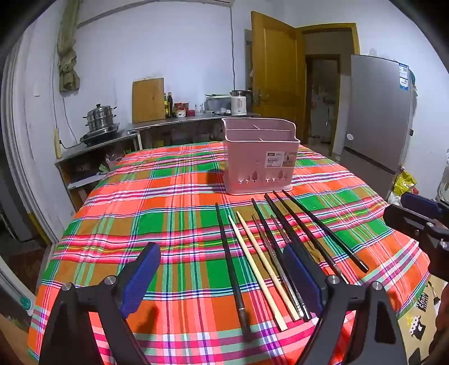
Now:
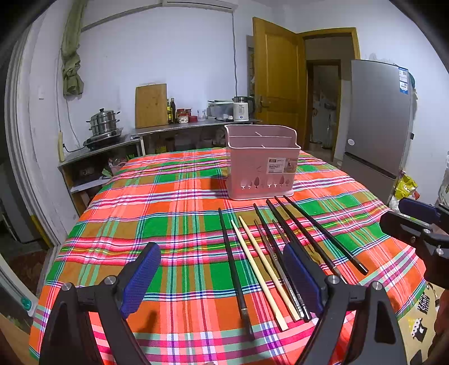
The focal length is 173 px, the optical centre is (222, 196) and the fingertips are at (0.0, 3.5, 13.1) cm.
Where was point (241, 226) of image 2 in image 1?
[239, 222]
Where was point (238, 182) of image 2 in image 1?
[236, 176]
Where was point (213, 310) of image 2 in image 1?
[210, 309]
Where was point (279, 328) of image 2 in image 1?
[278, 328]
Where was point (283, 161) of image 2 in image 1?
[281, 155]
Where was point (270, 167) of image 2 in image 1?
[269, 161]
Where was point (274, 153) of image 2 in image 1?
[273, 146]
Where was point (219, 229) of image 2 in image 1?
[216, 225]
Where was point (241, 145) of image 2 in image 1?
[239, 138]
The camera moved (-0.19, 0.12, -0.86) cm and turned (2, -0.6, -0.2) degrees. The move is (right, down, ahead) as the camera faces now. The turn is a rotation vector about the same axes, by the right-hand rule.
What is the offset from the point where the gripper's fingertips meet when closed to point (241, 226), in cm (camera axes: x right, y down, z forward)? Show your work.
In image 1: (239, 222)
Lens distortion: small
Corrected for the turn = (239, 222) rotated by (-2, 0.6, 0.2) degrees = (241, 228)
Shift in y = 228 - 226 = 2 px, too small to triangulate
Depth ~ 28.8 cm
Right of the camera = (x - centre x) * depth / focal length = (241 - 222) * 28.8 / 173 = 3.2 cm
Down from the camera = (y - centre y) * depth / focal length = (226 - 196) * 28.8 / 173 = 5.0 cm
Offset = (right, down, depth) - fingertips = (3.2, 5.0, 28.8) - (0.0, 3.5, 13.1) = (3.2, 1.5, 15.7) cm
Between the fingers? no
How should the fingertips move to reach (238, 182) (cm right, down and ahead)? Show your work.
In image 1: (236, 176)
Lens distortion: small
Corrected for the turn = (236, 176) rotated by (-2, 0.6, 0.2) degrees = (238, 182)
Shift in x = 238 - 238 = 0 px, too small to triangulate
Depth ~ 34.4 cm
Right of the camera = (x - centre x) * depth / focal length = (238 - 222) * 34.4 / 173 = 3.2 cm
Down from the camera = (y - centre y) * depth / focal length = (182 - 196) * 34.4 / 173 = -2.8 cm
Offset = (right, down, depth) - fingertips = (3.2, -2.8, 34.4) - (0.0, 3.5, 13.1) = (3.2, -6.3, 21.3) cm
Between the fingers? no
